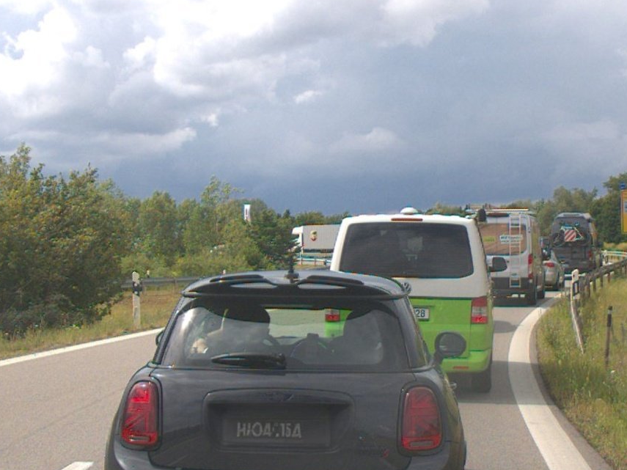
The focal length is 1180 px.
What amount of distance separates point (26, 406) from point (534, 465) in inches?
217

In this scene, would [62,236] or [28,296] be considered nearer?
[28,296]

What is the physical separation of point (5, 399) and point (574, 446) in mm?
6157

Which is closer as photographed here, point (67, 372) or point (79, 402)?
point (79, 402)

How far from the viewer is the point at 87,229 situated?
113ft

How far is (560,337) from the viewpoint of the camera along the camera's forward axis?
18761 millimetres

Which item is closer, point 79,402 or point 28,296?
point 79,402

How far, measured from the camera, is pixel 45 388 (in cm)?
1341

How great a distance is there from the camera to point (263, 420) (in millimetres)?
5304

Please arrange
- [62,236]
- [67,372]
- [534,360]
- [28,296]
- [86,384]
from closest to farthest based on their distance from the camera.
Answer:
1. [86,384]
2. [67,372]
3. [534,360]
4. [28,296]
5. [62,236]

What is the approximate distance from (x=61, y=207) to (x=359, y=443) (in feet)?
82.3

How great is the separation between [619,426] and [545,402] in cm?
185

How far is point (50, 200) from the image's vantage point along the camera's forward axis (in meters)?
32.7

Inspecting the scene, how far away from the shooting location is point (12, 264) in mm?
28833

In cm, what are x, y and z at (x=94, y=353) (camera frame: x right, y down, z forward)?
(-333, 172, 1810)

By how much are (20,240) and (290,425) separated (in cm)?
2601

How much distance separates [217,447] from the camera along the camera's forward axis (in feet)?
17.2

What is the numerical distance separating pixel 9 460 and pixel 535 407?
5.55 m

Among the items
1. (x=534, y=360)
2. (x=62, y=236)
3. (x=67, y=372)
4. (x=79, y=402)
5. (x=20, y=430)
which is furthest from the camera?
(x=62, y=236)

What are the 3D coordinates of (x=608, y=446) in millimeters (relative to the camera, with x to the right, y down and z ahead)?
(2390, 1638, 9541)

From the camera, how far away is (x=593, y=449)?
9376 millimetres

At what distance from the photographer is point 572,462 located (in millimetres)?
9092

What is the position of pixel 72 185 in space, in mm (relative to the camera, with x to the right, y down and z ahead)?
(-6669, -1310, 32894)
